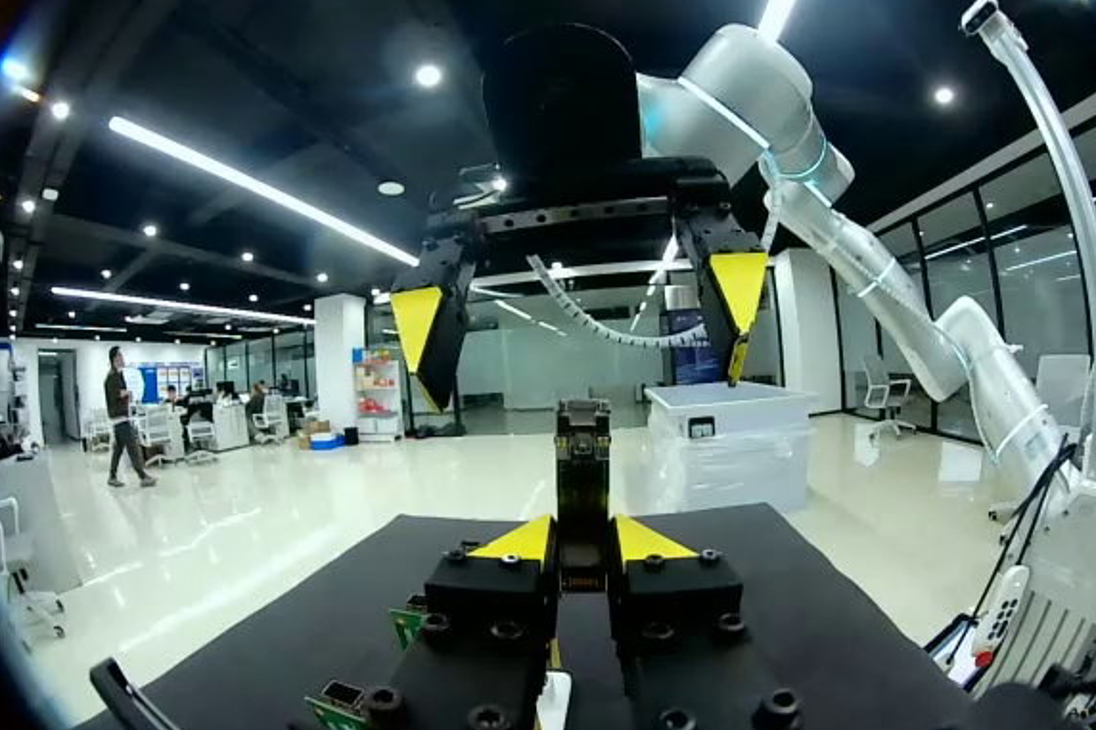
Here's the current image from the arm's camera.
Distance of the module from the lens in inches? No need to be exact.
=> 4
